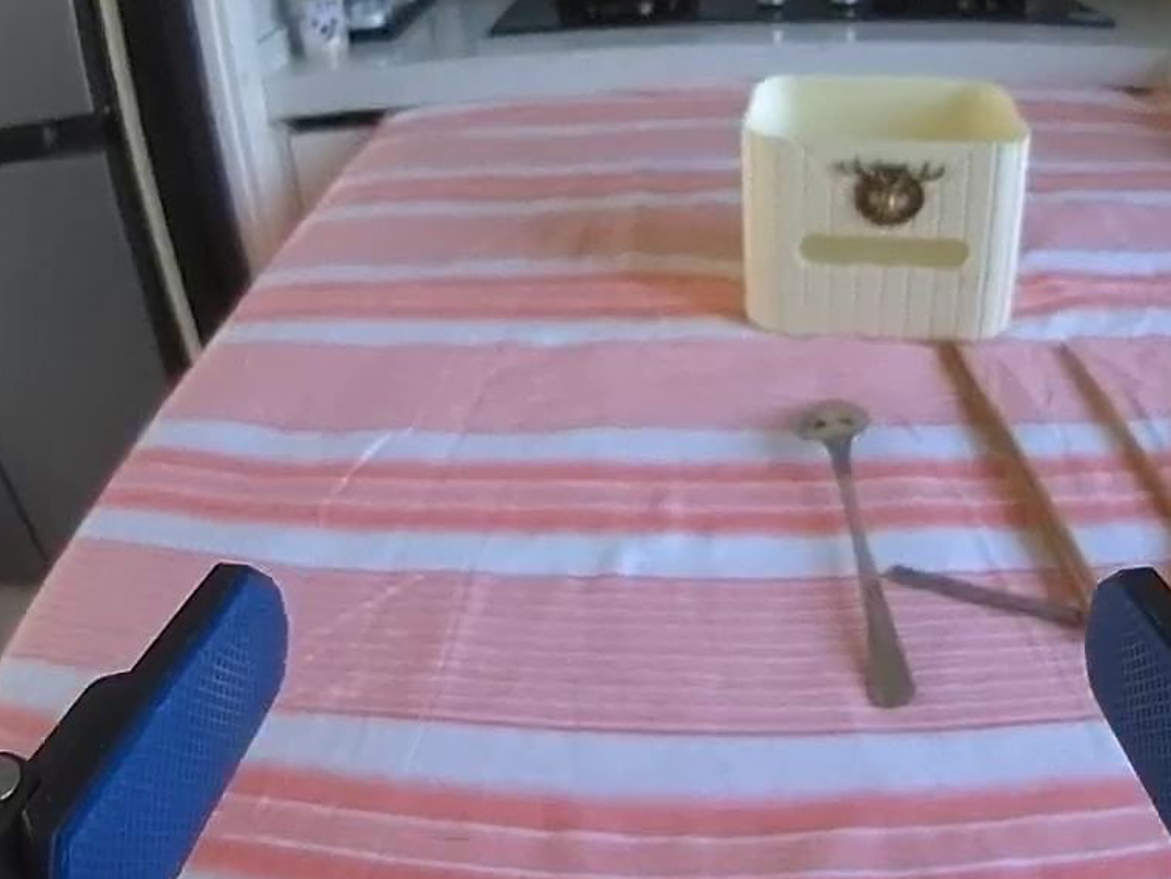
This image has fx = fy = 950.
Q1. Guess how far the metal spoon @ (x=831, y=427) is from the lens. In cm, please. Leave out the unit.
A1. 47.5

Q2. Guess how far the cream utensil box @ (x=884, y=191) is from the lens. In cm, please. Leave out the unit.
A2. 50.1

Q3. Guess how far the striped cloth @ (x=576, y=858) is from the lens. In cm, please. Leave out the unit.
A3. 26.9

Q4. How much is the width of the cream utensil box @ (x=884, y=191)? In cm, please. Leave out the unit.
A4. 15.6

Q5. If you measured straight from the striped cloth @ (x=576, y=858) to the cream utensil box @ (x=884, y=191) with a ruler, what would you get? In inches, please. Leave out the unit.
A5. 14.3

